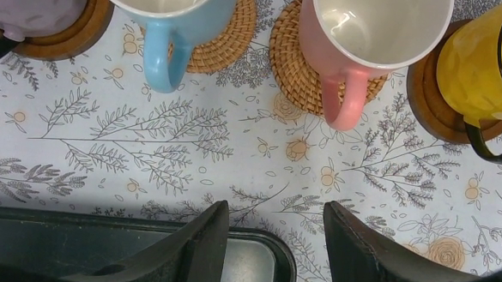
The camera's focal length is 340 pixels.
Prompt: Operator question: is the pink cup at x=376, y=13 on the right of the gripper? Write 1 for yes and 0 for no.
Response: 1

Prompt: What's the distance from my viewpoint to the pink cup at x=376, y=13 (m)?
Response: 0.255 m

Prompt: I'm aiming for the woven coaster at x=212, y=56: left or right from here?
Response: Left

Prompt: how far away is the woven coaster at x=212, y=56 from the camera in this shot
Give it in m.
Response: 0.278 m

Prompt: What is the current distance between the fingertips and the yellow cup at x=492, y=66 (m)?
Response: 0.173 m

